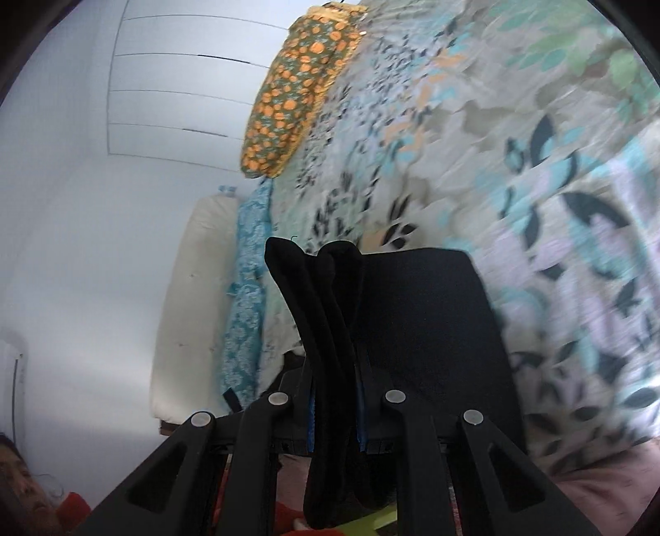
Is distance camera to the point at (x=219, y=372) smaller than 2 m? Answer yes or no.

Yes

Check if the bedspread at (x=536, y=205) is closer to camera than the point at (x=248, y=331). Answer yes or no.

Yes

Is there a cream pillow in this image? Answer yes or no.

Yes

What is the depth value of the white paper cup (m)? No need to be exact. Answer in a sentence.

I can't find the white paper cup in this picture.

